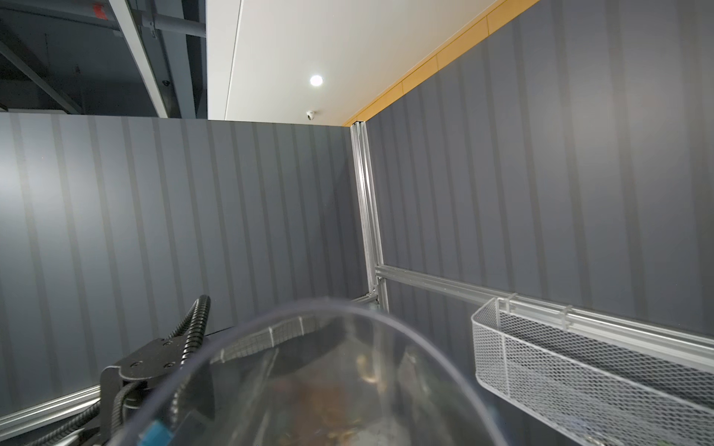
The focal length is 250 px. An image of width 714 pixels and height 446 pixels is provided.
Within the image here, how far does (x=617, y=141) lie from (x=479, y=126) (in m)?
0.21

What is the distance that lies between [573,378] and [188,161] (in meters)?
0.83

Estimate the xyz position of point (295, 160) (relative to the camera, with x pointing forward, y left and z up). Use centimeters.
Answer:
(76.6, 14.7, 16.5)

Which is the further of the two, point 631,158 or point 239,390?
point 631,158

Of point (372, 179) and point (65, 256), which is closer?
point (65, 256)

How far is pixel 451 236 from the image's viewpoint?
0.61m

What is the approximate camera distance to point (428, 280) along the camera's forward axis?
26.47 inches

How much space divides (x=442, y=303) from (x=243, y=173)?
62.7 cm

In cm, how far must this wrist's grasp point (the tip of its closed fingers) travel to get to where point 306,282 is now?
69.8

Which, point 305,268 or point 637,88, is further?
point 305,268

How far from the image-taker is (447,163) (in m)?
0.59

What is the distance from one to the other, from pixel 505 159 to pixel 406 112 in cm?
29.9

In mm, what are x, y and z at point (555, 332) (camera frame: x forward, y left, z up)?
(411, -348, -178)

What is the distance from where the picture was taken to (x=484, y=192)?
519 mm

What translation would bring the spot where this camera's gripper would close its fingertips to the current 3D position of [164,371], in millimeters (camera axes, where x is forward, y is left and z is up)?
(79, 123, -50)

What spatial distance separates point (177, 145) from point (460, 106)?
67.2 centimetres

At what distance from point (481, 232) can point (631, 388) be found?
290mm

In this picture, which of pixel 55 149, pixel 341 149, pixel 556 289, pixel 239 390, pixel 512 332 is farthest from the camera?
pixel 341 149

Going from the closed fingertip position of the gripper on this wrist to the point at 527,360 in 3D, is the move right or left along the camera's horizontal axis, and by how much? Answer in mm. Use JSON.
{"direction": "right", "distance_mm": 279}

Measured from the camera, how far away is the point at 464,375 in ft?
2.00

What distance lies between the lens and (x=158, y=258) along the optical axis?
1.953ft

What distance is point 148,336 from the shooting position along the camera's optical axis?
1.905 ft

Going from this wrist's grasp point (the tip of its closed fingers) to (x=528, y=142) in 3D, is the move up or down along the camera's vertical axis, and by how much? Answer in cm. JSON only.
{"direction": "up", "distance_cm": 17.3}

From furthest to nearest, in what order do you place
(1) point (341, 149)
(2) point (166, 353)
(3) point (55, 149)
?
1. (1) point (341, 149)
2. (3) point (55, 149)
3. (2) point (166, 353)

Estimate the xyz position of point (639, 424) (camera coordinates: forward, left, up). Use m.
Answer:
(0.298, -0.353, -0.230)

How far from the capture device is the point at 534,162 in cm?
43.2

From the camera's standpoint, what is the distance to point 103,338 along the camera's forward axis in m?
0.54
